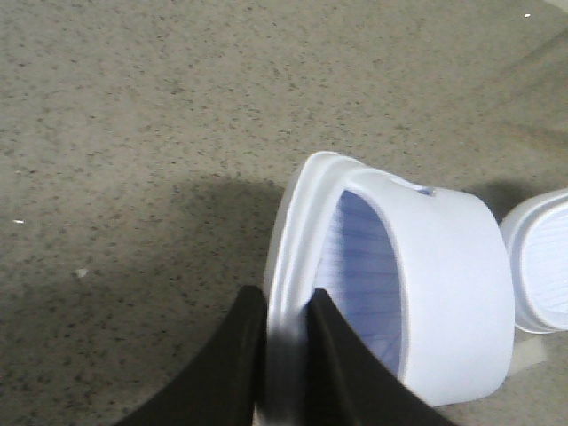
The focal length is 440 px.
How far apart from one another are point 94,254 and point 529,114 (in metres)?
0.481

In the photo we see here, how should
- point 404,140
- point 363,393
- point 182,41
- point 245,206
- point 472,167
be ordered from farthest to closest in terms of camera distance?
point 472,167, point 404,140, point 182,41, point 245,206, point 363,393

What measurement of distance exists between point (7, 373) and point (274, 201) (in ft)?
0.519

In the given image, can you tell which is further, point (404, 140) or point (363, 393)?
point (404, 140)

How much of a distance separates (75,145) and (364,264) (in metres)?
0.160

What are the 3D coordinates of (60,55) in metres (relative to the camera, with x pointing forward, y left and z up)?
(0.237, 0.120, 0.075)

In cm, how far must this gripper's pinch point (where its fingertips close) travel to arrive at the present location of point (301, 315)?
1.7

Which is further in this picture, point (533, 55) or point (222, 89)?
point (533, 55)

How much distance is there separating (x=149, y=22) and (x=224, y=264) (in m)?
0.157

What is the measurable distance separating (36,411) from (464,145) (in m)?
0.377

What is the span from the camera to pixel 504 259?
0.516 feet

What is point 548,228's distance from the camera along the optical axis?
9.76 inches

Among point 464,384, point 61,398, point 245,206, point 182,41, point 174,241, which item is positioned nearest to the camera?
point 464,384

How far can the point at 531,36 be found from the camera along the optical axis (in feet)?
1.901

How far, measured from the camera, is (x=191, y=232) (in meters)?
0.238

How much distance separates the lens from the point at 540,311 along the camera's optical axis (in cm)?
26.5

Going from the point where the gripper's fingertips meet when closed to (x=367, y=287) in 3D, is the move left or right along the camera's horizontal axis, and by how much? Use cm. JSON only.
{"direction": "right", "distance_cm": 2.8}

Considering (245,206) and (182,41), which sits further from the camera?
(182,41)

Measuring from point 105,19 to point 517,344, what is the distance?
37.4 centimetres

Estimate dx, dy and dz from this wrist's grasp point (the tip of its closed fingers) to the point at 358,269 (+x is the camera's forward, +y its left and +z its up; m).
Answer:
(0.031, -0.025, 0.008)

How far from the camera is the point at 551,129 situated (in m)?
0.514

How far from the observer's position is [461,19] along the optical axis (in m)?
0.494

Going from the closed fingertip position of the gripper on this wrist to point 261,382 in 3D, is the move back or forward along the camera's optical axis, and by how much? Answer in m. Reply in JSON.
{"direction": "back", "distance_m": 0.021}

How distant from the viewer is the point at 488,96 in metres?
0.464

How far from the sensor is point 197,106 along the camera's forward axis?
0.270m

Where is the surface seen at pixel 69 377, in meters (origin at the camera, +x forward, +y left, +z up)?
(0.187, 0.091, -0.077)

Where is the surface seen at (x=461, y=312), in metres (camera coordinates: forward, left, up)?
(0.140, -0.056, -0.037)
